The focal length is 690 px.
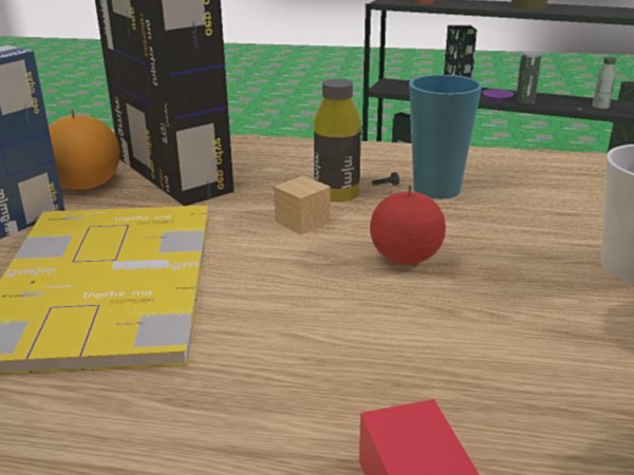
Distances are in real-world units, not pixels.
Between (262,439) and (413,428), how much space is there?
0.318ft

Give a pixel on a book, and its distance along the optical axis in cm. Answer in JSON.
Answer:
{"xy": [96, 293], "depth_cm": 53.5}

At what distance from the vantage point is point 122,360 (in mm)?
473

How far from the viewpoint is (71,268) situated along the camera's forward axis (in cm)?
56.9

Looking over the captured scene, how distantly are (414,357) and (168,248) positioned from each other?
0.787ft

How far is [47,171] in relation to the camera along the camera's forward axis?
662mm

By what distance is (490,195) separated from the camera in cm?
72.0

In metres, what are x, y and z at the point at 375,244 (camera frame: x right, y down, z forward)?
(0.050, 0.006, 0.585)

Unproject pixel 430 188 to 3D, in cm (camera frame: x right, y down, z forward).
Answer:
(11.7, -5.1, 70.9)

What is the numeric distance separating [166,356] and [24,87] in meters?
0.31

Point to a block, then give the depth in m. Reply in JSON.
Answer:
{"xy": [301, 205], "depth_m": 0.632}

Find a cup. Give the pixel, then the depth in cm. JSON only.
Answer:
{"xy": [442, 132], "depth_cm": 67.2}

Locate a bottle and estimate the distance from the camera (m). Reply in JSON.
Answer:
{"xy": [337, 140], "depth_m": 0.677}

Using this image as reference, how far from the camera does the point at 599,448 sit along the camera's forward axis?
40.7cm

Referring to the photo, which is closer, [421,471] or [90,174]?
[421,471]

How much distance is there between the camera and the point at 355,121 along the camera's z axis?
2.220 ft

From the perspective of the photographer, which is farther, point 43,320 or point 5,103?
point 5,103

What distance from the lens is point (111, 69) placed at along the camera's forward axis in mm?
752

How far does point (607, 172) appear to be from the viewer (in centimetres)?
55.6

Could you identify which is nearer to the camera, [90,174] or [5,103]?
[5,103]

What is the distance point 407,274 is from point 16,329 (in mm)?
306
